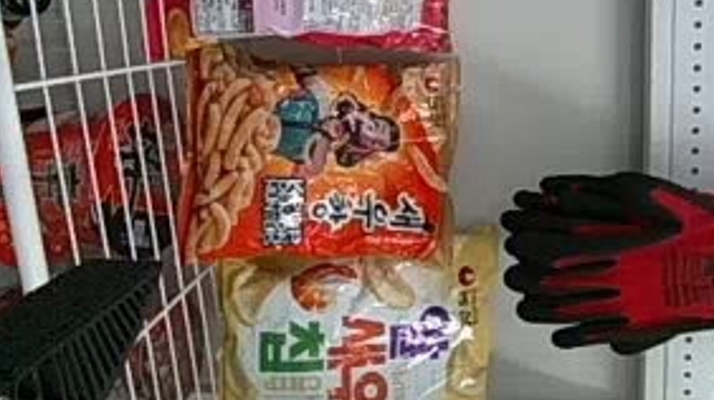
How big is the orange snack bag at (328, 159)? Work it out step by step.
Real size ≈ 20.1 cm
Edge pixels: (188, 152), (449, 165)
Size in the image = √((449 − 188)² + (165 − 152)²) = 261 px
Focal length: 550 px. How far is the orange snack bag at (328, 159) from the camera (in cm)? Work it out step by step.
Distance from the camera = focal length × real size ÷ size in the image = 550 × 20.1 ÷ 261 = 42.4 cm
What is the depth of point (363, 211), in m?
0.426
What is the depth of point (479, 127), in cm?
47.2
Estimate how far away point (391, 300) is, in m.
0.446
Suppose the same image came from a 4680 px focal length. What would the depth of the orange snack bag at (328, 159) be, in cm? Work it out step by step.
Distance from the camera = focal length × real size ÷ size in the image = 4680 × 20.1 ÷ 261 = 360.4 cm
